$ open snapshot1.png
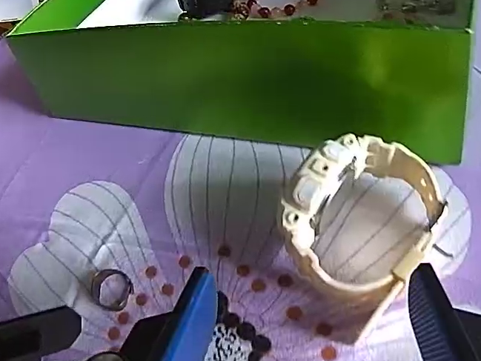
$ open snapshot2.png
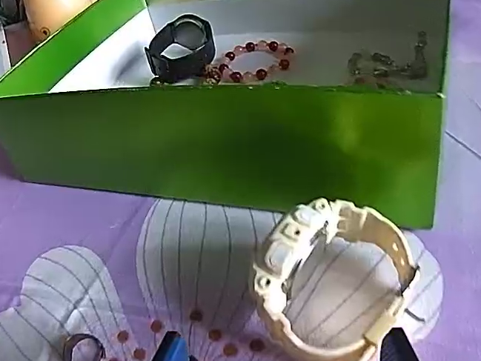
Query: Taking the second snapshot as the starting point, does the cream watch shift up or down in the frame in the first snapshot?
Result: up
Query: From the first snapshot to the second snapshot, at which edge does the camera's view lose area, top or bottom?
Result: bottom
